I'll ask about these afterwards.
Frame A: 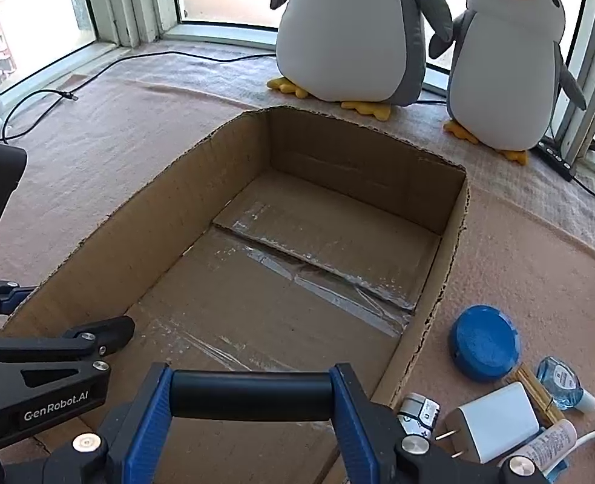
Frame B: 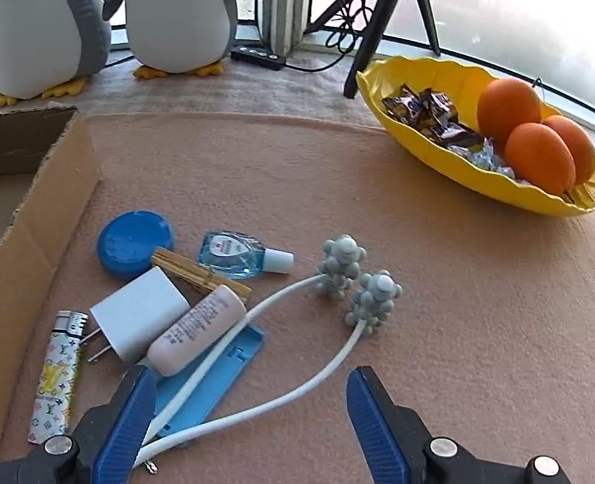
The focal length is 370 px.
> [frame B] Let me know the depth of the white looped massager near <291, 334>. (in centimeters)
20.4 centimetres
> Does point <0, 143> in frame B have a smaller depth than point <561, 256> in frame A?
yes
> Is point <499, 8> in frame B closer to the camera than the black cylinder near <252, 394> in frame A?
no
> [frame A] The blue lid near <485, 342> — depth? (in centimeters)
20.2 centimetres
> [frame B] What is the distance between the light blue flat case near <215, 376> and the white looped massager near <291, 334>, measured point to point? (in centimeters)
4.9 centimetres
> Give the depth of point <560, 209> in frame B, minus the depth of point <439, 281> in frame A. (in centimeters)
6.3 centimetres
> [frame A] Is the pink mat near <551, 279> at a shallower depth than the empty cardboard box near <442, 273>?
no
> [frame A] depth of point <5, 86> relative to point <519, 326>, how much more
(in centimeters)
20.1 centimetres
